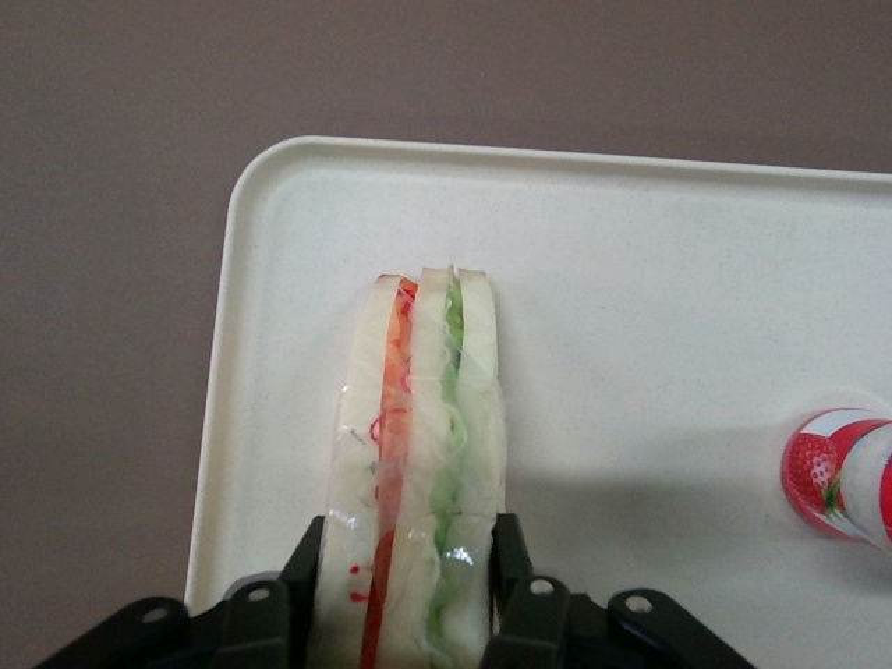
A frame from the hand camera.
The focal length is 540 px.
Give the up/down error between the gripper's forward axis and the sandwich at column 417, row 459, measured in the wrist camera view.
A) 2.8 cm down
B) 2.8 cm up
B
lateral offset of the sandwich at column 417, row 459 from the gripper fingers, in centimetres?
0.4 cm right
